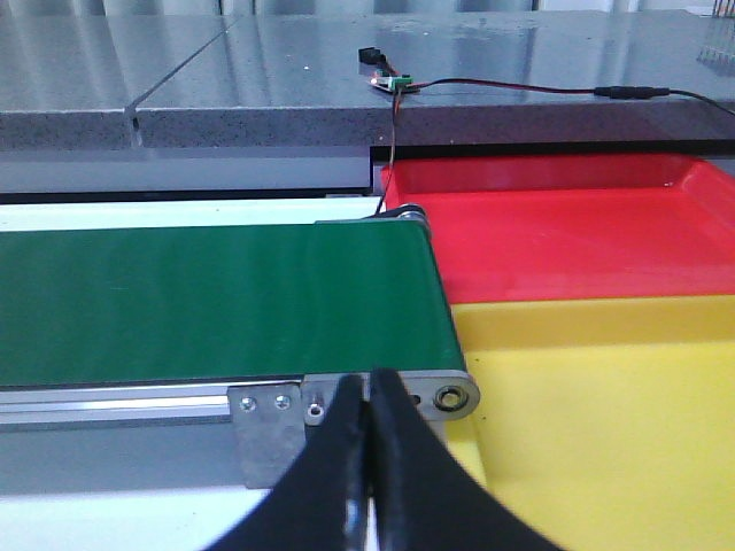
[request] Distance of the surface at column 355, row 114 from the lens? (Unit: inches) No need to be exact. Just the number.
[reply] 21
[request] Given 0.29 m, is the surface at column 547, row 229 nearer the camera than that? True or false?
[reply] false
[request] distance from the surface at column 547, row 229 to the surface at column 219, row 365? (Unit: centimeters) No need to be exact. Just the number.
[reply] 36
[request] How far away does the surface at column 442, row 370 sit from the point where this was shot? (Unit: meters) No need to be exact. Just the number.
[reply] 0.26
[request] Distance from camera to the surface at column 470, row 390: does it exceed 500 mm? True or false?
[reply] false
